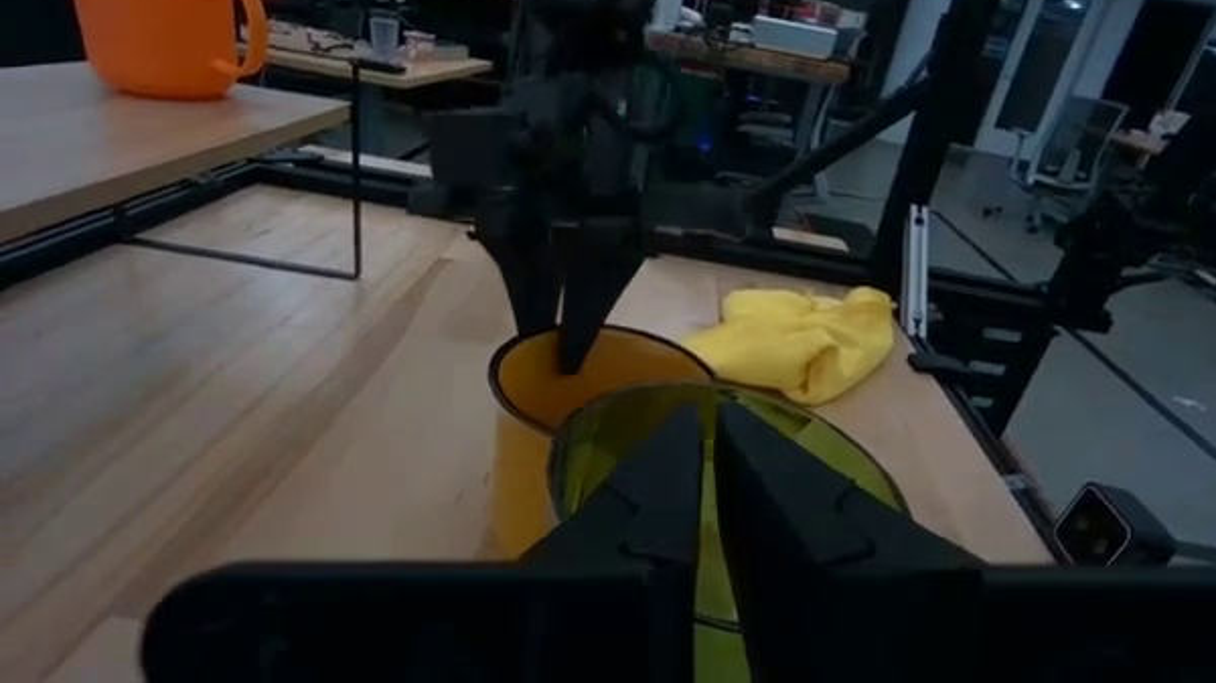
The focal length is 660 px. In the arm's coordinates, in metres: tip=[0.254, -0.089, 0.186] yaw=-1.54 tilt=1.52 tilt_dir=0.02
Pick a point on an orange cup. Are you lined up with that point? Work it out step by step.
Orange cup: pixel (633, 357)
Where the gripper would land if lowered straight down: below the image
Gap right in the image ≈ 0.000 m
Gap up in the image ≈ 0.232 m
Image right, in the arm's axes = (cos(yaw), sin(yaw)) = (cos(-1.54), sin(-1.54)) = (0.031, -1.000)
Image up, in the arm's axes = (-sin(yaw), cos(yaw)) = (1.000, 0.031)
Move = gap right × image right + gap up × image up = 0.000 × (0.031, -1.000) + 0.232 × (1.000, 0.031) = (0.232, 0.007) m
New position = tip + move = (0.254, -0.089) + (0.232, 0.007) = (0.486, -0.082) m
Distance to move = √(0.232² + 0.007²) = 0.232 m
Lined up (within 0.02 m)? 0.232 ≥ 0.02, so no
